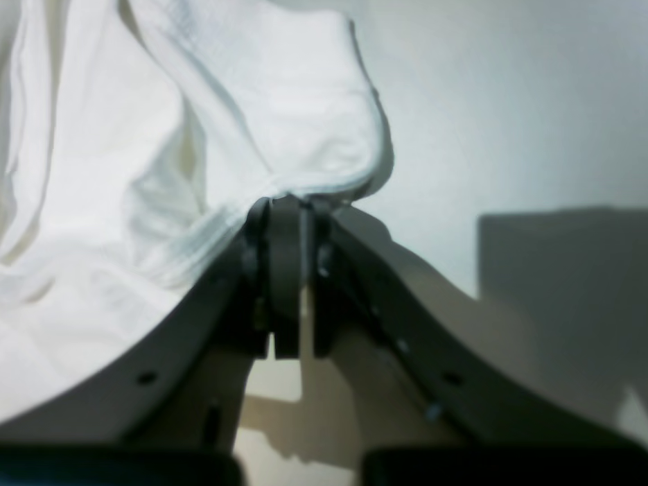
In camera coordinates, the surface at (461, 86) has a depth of ninety-six millimetres.
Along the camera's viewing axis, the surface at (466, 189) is ninety-eight millimetres out.
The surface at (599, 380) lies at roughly ninety-one millimetres from the camera.
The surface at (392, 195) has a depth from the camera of one hundred four millimetres.
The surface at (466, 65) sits ninety-five millimetres from the camera.
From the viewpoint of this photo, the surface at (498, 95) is ninety-three millimetres away.
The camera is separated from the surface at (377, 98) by one hundred three millimetres.
